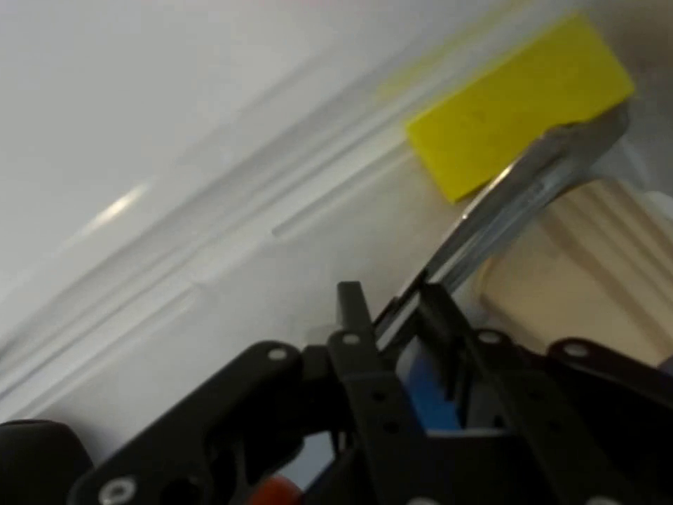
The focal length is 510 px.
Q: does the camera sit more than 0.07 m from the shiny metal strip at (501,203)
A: yes
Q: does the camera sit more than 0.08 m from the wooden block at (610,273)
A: yes
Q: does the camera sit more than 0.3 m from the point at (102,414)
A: no
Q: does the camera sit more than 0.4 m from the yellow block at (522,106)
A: no
